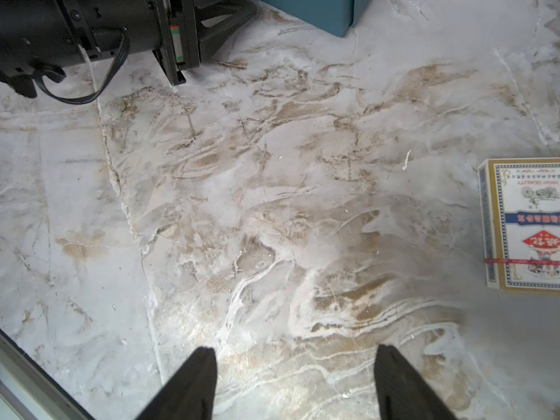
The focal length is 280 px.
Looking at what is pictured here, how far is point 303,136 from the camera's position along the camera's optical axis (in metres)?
0.253

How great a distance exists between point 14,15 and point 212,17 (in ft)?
0.476

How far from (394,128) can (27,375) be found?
1.311 feet

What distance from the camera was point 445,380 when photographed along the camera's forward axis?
0.194 meters

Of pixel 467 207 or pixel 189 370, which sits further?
pixel 467 207

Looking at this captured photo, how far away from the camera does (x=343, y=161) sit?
239mm

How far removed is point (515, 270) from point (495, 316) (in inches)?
1.45

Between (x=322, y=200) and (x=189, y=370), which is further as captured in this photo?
(x=322, y=200)

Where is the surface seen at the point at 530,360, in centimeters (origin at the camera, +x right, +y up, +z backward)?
(17.3, -9.6, -18.4)

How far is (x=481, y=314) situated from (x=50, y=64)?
35.2 centimetres

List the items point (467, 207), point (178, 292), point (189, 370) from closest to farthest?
point (189, 370) → point (467, 207) → point (178, 292)

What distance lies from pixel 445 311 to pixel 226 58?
29.5 centimetres

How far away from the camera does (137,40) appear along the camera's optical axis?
0.714 ft

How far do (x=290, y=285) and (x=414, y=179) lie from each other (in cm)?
13.1

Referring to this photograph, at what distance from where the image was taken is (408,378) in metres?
0.075

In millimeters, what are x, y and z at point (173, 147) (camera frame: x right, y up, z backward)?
(-106, 59, -285)

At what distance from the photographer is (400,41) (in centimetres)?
24.6

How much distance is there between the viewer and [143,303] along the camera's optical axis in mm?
263

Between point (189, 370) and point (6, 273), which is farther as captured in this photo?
point (6, 273)

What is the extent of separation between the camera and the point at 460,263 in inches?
7.99

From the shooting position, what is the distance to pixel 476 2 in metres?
0.235

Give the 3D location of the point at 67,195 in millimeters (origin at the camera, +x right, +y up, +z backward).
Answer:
(-223, 15, -307)

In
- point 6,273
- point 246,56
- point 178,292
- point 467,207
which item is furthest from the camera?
point 6,273
